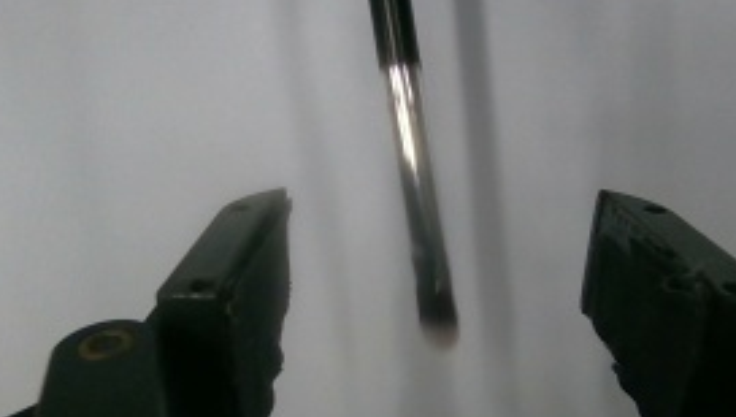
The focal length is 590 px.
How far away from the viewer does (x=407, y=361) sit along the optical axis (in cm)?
17.1

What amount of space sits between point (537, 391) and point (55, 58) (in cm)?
16.8

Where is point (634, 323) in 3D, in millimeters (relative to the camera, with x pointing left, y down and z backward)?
(-40, 17, -88)

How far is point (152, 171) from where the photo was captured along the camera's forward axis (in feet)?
0.56

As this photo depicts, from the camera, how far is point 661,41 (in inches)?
6.09

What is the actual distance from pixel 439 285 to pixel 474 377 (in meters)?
0.03

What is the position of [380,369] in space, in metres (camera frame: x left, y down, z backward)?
(-0.004, 0.047, -0.172)

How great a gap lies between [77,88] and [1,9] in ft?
0.10

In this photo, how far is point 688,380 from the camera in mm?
73

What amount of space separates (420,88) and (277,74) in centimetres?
4.0

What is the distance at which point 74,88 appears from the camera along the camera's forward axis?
0.554 feet

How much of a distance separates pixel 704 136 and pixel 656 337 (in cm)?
9.9

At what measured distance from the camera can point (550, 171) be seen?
16.1 cm

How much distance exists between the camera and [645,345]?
84mm

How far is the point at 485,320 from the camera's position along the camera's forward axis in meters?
0.17

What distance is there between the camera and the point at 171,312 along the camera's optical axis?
0.07m

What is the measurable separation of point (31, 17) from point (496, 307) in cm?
15.5

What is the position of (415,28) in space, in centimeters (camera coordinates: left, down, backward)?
(-1.3, -4.9, -15.9)
